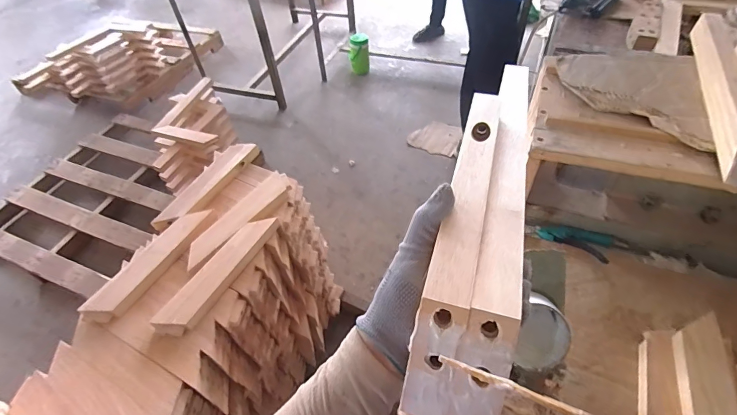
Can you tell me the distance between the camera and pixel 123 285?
0.776 metres

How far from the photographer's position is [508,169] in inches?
12.95

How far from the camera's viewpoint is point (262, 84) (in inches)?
103.81

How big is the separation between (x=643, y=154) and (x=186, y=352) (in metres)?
0.828

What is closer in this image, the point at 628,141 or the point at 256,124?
the point at 628,141

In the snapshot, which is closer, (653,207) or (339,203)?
(653,207)

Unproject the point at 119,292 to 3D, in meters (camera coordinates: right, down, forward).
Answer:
(-0.499, 0.171, 0.769)

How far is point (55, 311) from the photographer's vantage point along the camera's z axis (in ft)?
5.568

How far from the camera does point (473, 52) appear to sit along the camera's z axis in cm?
155.7

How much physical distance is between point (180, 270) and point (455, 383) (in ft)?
2.424

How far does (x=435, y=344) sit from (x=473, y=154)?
0.169 meters

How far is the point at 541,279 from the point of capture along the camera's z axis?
48.7cm

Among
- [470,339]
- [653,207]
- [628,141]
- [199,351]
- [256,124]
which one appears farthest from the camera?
[256,124]

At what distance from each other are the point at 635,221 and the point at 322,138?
1.787 m

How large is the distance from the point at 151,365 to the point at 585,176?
1.759m

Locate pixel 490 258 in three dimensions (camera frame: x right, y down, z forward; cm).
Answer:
(8.1, 3.4, 25.3)

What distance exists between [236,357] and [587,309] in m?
0.688

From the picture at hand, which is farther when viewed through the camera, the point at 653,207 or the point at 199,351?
the point at 653,207

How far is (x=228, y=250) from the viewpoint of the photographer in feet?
2.651

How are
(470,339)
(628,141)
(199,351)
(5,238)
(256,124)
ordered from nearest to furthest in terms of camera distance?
(470,339), (628,141), (199,351), (5,238), (256,124)

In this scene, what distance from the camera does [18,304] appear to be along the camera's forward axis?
1637 millimetres

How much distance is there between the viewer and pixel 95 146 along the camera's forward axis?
218.4 cm

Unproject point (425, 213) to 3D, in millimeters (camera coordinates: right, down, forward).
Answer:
(41, 5, 277)
